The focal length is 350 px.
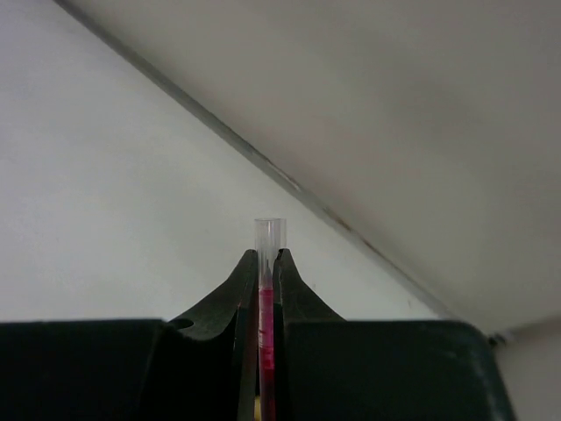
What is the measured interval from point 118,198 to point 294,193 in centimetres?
28.6

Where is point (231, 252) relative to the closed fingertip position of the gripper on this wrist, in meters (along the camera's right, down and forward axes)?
(-0.069, 0.039, 0.366)

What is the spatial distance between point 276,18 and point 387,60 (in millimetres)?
166

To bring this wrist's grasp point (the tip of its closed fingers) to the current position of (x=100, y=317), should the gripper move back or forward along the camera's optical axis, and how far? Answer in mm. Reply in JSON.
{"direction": "forward", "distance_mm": 258}

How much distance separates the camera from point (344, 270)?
57.1 cm

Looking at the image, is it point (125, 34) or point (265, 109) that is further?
point (125, 34)

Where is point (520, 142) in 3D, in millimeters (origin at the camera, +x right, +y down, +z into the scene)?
(283, -84, 408)

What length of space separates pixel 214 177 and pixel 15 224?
0.904 feet

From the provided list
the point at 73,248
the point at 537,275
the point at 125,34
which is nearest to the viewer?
the point at 73,248

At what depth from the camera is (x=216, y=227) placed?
0.527 meters

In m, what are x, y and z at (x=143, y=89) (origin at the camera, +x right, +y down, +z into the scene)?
(-0.251, -0.224, 0.622)

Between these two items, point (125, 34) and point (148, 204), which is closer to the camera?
point (148, 204)

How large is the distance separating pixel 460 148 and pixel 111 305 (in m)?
0.483

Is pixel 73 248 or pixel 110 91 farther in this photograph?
pixel 110 91

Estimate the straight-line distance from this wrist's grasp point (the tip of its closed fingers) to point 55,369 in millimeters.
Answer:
119

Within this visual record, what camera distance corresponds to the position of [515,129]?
402mm

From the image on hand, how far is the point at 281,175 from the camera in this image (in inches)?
25.01

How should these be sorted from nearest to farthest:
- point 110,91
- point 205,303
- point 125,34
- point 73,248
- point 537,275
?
point 205,303 < point 73,248 < point 537,275 < point 110,91 < point 125,34

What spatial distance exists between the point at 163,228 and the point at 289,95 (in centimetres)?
27.7

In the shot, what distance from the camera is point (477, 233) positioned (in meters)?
0.509

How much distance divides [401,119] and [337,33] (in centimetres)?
14.1

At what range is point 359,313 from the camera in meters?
0.539

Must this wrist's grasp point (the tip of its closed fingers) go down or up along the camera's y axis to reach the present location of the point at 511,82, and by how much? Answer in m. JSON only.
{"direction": "up", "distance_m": 0.163}

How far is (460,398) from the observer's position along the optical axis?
29 millimetres

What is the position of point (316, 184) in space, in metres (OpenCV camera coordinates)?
(0.060, -0.051, 0.619)

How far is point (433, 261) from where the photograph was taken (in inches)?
22.93

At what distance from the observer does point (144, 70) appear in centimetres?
64.6
